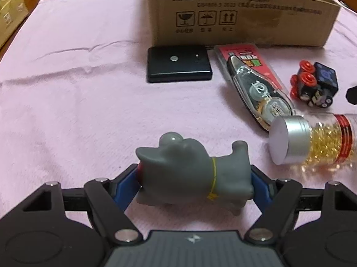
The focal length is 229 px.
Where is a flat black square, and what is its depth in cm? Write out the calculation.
Position in the image: (179, 63)
Endpoints: (147, 65), (209, 62)
Apparent size = √((209 − 147)² + (65 − 62)²) = 62 px
Actual size ≈ 6.8 cm
Depth = focal length × actual size / apparent size = 229 × 6.8 / 62 = 25.1 cm
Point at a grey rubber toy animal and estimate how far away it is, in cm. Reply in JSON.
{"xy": [193, 172], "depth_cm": 12.4}
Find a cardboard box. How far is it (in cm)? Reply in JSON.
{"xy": [243, 22], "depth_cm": 24.9}
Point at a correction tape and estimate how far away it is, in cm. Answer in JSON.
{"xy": [260, 96], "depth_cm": 20.1}
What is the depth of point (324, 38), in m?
0.282
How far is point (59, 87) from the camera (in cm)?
22.1
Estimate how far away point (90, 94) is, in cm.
21.8
